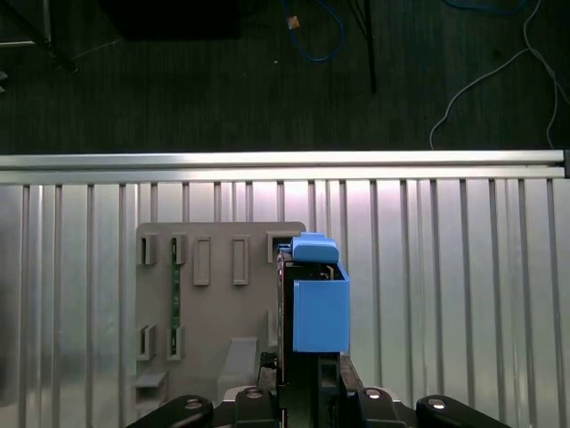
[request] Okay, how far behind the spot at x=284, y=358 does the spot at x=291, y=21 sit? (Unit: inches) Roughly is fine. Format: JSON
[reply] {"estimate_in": 46}
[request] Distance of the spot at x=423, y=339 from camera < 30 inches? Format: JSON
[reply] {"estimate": true}
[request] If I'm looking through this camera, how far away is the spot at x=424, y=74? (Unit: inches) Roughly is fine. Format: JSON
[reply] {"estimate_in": 51}
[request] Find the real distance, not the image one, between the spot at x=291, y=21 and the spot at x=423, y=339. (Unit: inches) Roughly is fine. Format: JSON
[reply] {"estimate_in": 48}
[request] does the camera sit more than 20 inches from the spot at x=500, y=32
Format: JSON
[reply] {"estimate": true}
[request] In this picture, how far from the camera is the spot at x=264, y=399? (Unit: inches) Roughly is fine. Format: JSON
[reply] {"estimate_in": 4}
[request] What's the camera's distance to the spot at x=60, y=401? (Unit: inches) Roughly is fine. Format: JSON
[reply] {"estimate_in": 17}
